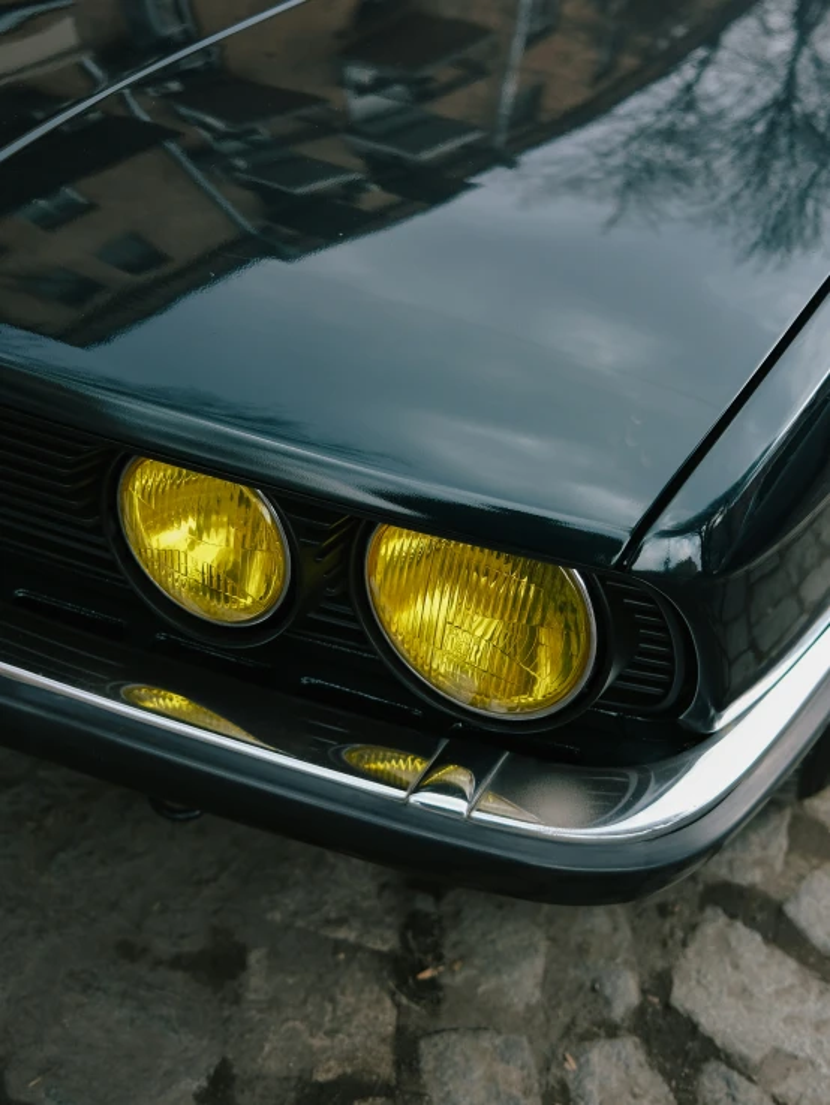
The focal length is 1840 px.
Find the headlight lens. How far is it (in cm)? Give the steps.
Location: (483, 622)
Endpoints: (369, 562), (585, 676)
Apparent span = √((585 - 369)² + (676 - 562)²) = 244 px
Actual span ≈ 16.2 cm
Depth = focal length × actual span / apparent span = 1840 × 16.2 / 244 = 122.2 cm
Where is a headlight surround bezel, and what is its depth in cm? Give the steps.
Location: (457, 707)
Endpoints: (355, 602), (601, 689)
Apparent span = √((601 - 355)² + (689 - 602)²) = 261 px
Actual span ≈ 17.7 cm
Depth = focal length × actual span / apparent span = 1840 × 17.7 / 261 = 124.8 cm
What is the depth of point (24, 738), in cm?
132.3
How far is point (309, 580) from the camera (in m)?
1.262
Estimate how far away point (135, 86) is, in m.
1.381
